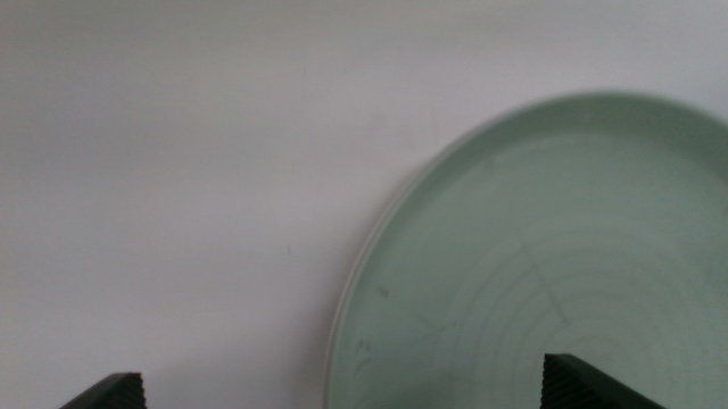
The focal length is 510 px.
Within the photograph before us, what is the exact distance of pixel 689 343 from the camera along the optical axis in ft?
0.552

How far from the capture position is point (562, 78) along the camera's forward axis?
0.531 feet

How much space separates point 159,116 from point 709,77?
0.172m

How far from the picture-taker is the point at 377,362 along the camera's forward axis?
15.3 cm

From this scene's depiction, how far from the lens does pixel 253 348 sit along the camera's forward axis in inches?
5.81

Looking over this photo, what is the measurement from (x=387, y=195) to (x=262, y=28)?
60mm

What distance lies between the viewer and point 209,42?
0.479 feet

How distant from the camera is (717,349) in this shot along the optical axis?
0.170 meters

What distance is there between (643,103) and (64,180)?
0.172 meters

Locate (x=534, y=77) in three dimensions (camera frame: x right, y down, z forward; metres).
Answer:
(0.052, -0.039, 0.159)

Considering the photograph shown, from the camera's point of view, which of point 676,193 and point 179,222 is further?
point 676,193

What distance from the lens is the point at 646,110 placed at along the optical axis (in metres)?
0.164

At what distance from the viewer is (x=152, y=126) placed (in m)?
0.142

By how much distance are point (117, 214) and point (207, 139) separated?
1.23 inches

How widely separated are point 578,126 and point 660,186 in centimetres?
3.4

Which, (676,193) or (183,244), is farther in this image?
(676,193)

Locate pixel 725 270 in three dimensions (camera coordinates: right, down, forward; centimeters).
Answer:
(11.9, 2.2, 17.0)

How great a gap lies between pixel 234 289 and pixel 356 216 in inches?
1.60

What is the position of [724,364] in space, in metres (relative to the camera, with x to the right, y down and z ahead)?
(0.120, 0.053, 0.171)

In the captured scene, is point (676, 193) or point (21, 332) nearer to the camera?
point (21, 332)

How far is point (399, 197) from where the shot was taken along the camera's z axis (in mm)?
155
